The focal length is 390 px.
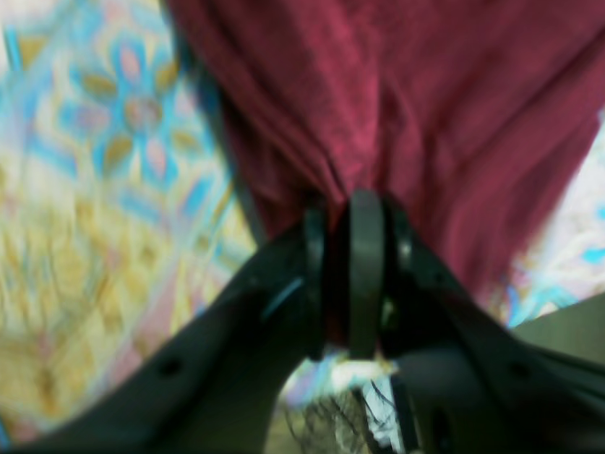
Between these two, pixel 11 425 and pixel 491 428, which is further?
pixel 11 425

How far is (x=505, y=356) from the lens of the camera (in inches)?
2.43

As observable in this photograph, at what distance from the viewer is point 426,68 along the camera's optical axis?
194 millimetres

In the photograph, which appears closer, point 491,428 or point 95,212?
point 491,428

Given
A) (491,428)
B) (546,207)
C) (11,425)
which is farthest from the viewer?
(546,207)

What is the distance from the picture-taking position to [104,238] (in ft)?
0.597

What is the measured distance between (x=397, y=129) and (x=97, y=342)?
0.165m

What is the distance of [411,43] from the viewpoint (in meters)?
0.195

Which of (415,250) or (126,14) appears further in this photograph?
(126,14)

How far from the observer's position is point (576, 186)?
22.3cm

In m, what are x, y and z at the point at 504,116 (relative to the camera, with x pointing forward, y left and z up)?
(0.192, -0.104, 0.057)

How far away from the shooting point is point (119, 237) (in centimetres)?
18.3

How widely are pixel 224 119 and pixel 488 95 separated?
0.435 ft

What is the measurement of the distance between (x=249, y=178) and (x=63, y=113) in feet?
0.269

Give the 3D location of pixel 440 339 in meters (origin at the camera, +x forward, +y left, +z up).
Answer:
(0.075, -0.028, -0.023)

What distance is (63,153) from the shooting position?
184 millimetres

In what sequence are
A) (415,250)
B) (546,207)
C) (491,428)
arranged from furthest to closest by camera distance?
(546,207) > (415,250) > (491,428)

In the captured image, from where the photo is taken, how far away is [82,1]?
0.194 meters

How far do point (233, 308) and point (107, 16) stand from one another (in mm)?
177

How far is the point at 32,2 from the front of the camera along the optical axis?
0.626 ft

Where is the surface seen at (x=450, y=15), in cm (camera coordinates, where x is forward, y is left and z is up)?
(19.8, -7.7, 10.9)

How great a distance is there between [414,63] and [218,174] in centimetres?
11.1

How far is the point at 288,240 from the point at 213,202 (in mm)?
97
